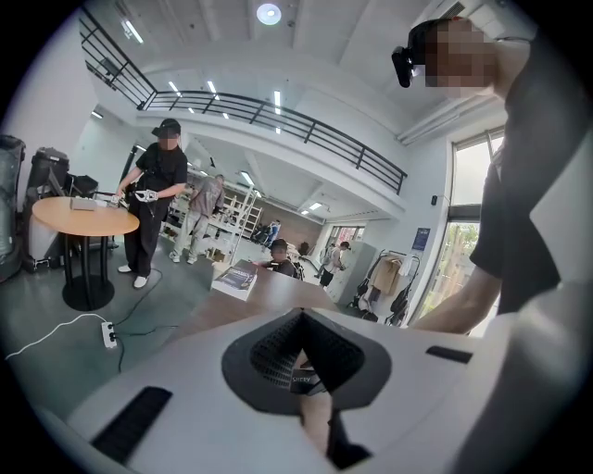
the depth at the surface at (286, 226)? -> 6.2 meters
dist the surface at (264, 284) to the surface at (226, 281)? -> 0.3 meters
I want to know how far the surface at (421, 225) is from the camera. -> 2.2 meters
